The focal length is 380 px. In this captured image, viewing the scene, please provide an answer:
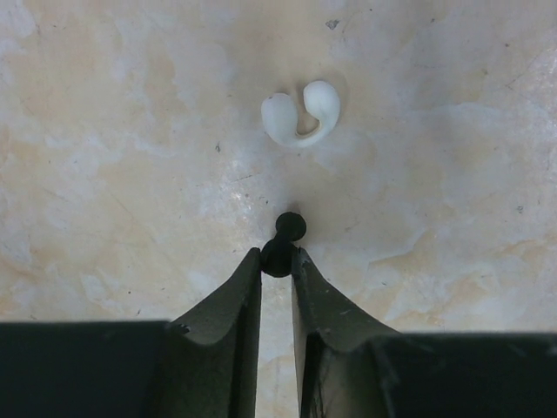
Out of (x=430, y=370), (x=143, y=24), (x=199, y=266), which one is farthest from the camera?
(x=199, y=266)

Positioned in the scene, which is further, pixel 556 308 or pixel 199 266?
pixel 199 266

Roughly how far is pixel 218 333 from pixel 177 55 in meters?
0.116

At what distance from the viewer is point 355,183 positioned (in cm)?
14.6

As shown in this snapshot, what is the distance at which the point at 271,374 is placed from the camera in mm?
189

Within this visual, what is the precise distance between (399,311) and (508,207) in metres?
0.060

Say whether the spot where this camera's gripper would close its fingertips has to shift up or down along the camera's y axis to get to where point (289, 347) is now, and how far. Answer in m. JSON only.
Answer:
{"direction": "down", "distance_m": 0.047}

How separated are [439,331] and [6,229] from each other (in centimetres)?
23.3

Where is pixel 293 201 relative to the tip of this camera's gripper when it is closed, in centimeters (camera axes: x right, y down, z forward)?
(0.7, -2.2, 0.6)

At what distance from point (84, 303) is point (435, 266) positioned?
18.0 cm

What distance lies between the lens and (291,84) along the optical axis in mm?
140

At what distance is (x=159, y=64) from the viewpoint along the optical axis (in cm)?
15.0

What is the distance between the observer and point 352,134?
0.141 metres

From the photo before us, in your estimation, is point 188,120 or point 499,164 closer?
point 499,164

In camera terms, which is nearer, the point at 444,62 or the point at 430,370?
the point at 430,370

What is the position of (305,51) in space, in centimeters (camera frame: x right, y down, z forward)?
(1.0, -5.6, 13.5)

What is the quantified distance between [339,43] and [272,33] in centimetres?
2.5

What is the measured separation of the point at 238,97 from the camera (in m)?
0.146

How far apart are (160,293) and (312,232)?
0.284 ft

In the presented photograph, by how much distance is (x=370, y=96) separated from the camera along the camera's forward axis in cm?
13.5

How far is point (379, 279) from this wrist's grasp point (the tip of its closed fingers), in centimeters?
4.4

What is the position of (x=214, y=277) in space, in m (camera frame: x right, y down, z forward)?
(-0.030, 0.032, 0.177)

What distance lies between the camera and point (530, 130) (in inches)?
4.95

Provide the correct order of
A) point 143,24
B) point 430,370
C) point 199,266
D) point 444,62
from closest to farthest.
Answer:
point 430,370, point 444,62, point 143,24, point 199,266

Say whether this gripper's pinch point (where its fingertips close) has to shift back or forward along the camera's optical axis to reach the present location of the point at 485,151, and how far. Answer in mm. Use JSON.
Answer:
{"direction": "back", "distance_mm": 18}

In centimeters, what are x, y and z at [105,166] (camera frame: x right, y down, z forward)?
(-7.9, -1.9, 17.2)

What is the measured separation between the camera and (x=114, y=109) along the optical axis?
0.161m
